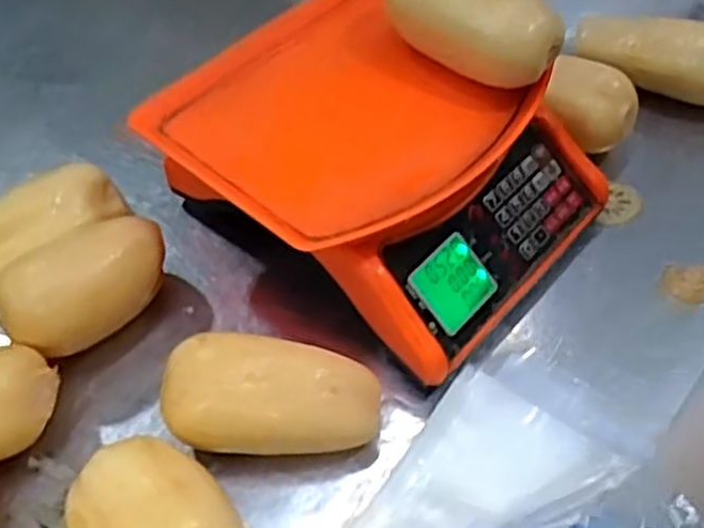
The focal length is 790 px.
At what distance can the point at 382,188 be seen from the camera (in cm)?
59.9

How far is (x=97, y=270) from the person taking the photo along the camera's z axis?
567 mm

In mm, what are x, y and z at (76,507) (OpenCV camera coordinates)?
(-162, 144, 488)

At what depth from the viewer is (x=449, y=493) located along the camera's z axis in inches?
20.64

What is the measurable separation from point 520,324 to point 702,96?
30.3 cm

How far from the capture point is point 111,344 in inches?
23.93

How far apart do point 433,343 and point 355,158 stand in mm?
156

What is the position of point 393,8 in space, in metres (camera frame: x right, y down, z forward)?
(0.031, -0.192, 0.593)

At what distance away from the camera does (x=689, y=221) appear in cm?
65.6

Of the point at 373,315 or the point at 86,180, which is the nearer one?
the point at 373,315

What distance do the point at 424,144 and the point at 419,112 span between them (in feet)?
0.092

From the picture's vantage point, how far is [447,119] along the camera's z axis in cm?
59.0

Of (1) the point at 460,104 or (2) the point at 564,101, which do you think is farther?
(2) the point at 564,101

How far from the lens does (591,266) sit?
63.7cm

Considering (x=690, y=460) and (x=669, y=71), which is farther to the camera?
(x=669, y=71)

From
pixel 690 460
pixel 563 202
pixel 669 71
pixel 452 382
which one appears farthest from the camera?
pixel 669 71

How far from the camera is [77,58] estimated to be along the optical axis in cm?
80.8

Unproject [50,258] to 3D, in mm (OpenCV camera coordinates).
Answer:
(-208, -4, 573)

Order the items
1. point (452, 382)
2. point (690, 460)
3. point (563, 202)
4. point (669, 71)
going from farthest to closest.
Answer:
point (669, 71) → point (563, 202) → point (452, 382) → point (690, 460)

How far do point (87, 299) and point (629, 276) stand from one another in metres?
0.415

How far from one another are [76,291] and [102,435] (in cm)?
10.2

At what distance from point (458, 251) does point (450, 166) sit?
64mm

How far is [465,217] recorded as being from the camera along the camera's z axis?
22.98 inches
